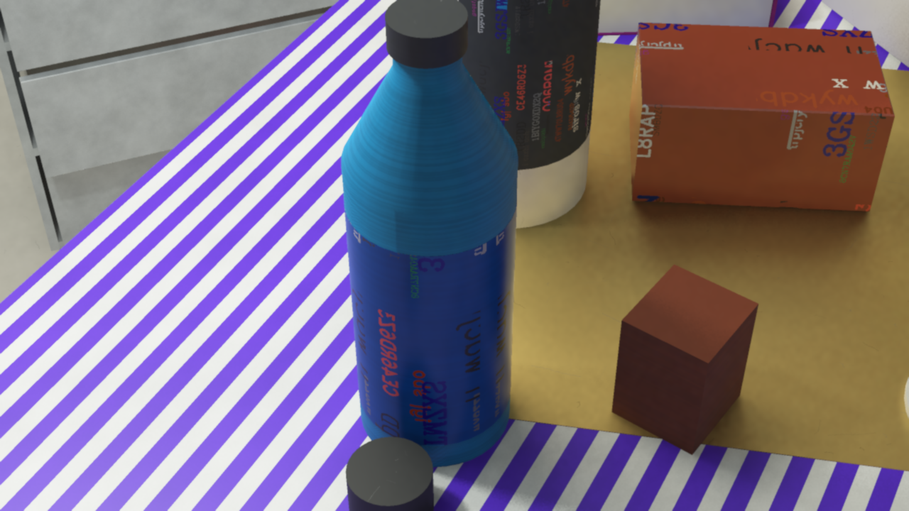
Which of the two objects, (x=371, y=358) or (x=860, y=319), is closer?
(x=371, y=358)

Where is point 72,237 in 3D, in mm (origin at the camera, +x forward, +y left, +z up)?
(1766, 500, 24)

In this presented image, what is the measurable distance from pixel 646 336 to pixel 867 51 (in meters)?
0.25

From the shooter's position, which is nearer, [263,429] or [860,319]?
[263,429]

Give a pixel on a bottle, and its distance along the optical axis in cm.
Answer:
[432, 243], 51.5 cm

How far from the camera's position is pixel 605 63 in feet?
2.76

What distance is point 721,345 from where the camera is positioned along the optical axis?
1.891 ft

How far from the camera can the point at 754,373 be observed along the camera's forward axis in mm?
646

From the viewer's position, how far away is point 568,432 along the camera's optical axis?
62.0 centimetres

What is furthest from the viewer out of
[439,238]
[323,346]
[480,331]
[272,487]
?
[323,346]

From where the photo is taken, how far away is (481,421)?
23.41 inches

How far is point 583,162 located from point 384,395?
20.7 cm

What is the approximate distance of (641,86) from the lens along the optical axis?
711 millimetres

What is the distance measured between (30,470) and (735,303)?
323mm

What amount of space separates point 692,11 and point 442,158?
408mm

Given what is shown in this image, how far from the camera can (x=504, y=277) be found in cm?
55.0

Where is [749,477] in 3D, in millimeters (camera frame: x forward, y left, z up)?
(600, -131, -99)

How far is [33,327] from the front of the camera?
672 millimetres

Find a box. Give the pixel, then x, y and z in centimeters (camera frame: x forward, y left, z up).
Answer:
[758,116], at (69.7, -15.7, 7.2)
